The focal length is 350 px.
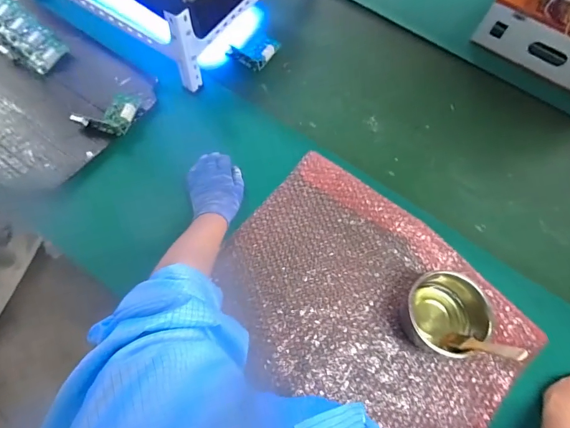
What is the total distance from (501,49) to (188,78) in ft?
2.33

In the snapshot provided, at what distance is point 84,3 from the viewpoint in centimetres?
71.6

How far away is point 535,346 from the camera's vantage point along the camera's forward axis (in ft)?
1.83

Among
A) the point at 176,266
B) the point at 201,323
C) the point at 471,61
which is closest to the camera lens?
the point at 201,323

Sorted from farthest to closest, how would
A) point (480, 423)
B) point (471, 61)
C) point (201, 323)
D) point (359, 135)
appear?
point (471, 61) → point (359, 135) → point (480, 423) → point (201, 323)

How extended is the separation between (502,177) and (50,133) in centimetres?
90.7

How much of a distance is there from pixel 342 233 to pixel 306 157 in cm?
16.3

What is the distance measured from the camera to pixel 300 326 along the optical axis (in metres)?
0.56

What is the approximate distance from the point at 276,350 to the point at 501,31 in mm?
837

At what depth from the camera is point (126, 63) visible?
744 millimetres

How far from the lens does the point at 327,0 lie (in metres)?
0.94

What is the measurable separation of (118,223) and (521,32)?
91.4 centimetres

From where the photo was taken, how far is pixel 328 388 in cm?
52.6

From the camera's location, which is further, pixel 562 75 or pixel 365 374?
pixel 562 75

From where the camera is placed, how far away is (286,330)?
550 mm

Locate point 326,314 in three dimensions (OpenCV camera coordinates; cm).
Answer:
(6.7, 16.5, 57.0)

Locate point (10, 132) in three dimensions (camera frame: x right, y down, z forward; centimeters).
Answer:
(-53.9, -15.9, 67.0)

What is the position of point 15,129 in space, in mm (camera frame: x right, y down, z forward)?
(-535, -167, 676)

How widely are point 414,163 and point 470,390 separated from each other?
41.1cm

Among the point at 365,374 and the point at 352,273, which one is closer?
the point at 365,374

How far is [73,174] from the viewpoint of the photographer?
0.62 meters

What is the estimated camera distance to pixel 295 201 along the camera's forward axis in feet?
2.13
